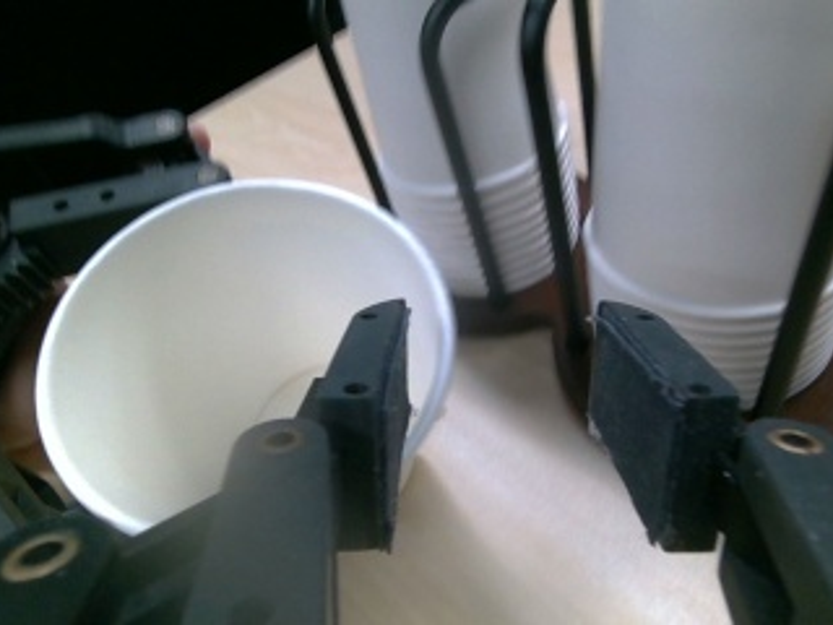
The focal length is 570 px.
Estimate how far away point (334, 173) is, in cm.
35.5
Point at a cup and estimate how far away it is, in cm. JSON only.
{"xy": [212, 300], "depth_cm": 13.9}
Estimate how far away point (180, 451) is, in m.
0.133
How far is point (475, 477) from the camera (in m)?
0.189
